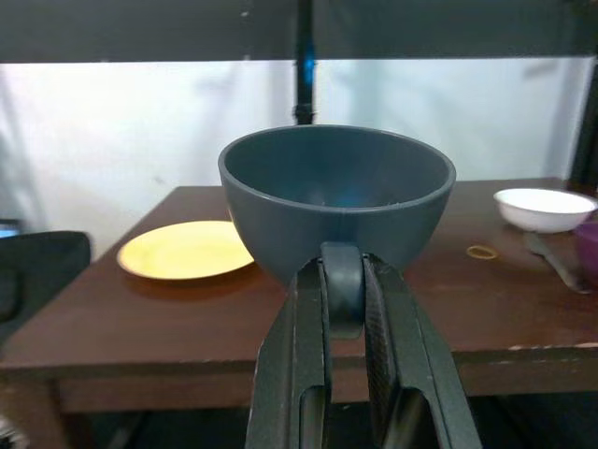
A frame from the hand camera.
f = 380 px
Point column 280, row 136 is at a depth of 19.0 centimeters.
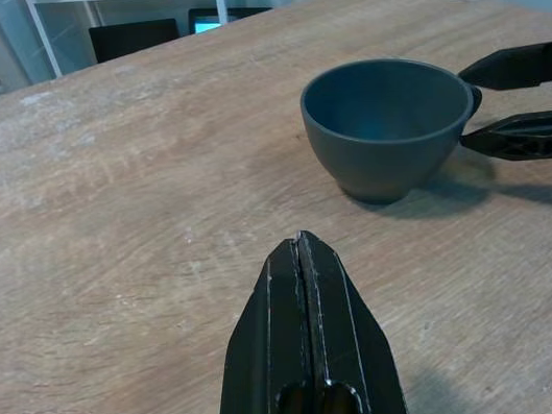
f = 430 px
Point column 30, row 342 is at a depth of 22.2 centimeters.
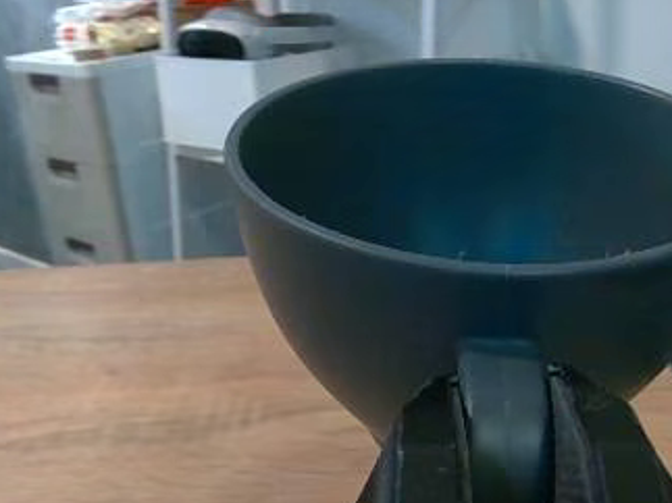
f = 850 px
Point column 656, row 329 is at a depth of 12.0 centimeters.
